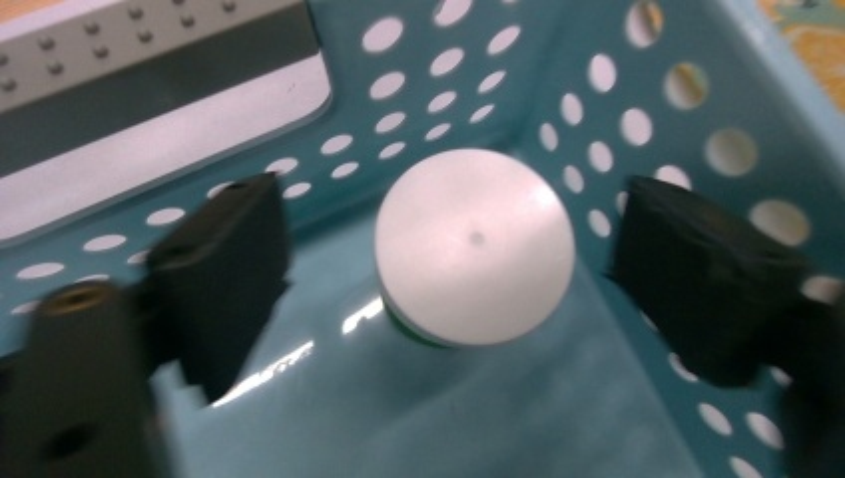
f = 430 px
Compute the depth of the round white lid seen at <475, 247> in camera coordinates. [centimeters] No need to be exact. Looks like 9 centimeters.
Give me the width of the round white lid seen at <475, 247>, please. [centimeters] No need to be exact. About 4 centimeters.
